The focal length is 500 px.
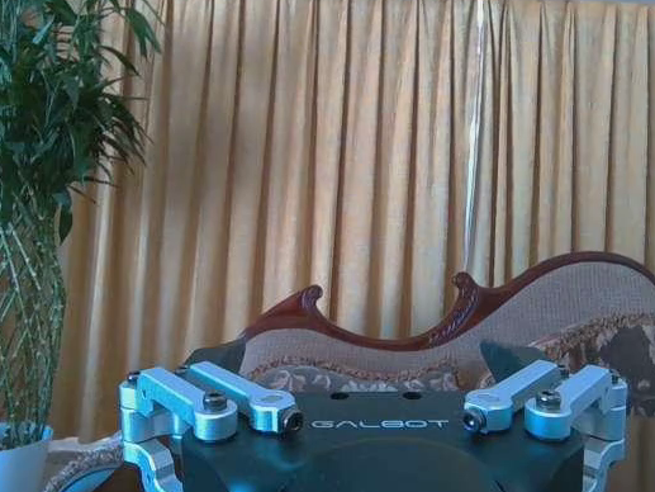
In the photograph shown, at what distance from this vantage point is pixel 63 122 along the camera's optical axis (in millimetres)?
1667

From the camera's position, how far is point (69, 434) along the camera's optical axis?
2.37m

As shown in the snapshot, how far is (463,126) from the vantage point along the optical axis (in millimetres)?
2379

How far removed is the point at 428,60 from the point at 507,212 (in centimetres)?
83.6

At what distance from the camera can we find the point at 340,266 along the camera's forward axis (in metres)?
2.38

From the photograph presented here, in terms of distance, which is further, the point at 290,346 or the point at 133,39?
the point at 133,39

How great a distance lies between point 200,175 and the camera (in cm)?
239.4

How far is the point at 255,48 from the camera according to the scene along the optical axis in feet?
7.89

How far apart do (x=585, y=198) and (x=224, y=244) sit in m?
1.78

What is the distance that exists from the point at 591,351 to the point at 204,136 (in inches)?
73.45

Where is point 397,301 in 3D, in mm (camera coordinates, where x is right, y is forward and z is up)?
(332, 2366, -261)

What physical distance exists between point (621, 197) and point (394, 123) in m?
1.17

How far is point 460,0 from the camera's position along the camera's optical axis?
2.40 m

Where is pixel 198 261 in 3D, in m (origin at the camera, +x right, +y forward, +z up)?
(-0.617, 2.400, -0.075)

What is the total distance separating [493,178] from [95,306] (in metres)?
1.98

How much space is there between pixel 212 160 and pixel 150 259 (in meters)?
0.55

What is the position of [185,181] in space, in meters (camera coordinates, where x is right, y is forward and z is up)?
(-0.678, 2.392, 0.308)

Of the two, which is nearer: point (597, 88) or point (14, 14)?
point (14, 14)

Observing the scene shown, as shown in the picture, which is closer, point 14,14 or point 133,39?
point 14,14

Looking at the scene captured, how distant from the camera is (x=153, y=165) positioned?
2389mm

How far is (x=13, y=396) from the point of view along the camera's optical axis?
1740 mm
